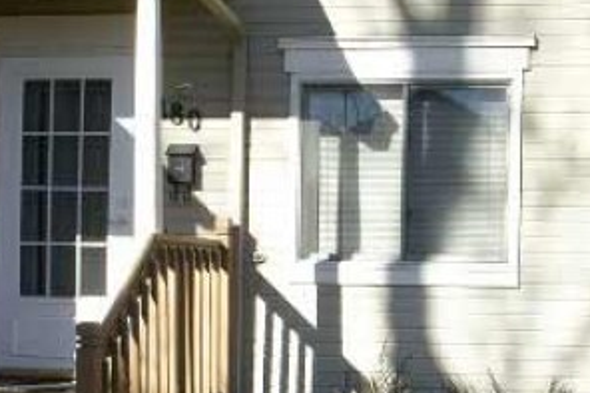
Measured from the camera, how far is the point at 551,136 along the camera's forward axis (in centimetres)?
691

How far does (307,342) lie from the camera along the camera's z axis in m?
7.15

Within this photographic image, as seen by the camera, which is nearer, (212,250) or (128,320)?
(128,320)

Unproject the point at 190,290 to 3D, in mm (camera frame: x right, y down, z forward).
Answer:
(-577, 521, 6428)

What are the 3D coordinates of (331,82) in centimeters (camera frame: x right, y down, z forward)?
(23, -71, 722)

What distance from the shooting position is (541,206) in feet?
22.7

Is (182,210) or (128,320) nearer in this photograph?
(128,320)

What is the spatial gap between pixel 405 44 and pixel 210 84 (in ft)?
4.17

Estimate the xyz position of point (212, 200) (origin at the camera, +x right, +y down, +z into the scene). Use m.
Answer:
(-0.52, 0.03, 7.34)

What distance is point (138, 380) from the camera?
18.6 feet

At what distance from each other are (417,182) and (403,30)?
94cm

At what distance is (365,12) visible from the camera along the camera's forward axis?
23.6ft

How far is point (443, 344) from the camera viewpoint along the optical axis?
22.8 ft

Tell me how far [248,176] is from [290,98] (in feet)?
1.81

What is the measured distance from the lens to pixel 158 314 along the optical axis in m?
5.93

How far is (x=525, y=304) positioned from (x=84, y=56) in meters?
3.26

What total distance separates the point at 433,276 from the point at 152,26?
2243 millimetres

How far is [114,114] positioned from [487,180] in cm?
245

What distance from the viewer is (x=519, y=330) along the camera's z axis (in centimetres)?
689

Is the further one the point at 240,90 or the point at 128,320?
the point at 240,90

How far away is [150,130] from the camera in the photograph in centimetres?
614
